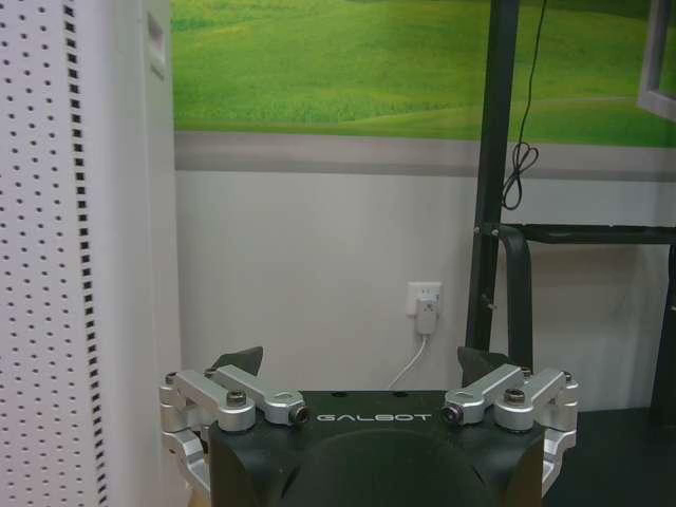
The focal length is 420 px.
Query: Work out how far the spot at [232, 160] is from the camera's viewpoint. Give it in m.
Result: 0.92m
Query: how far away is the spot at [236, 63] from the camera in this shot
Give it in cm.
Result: 89cm
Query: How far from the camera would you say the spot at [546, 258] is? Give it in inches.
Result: 41in
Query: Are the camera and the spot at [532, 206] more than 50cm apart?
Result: yes
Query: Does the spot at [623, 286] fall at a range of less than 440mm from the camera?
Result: no
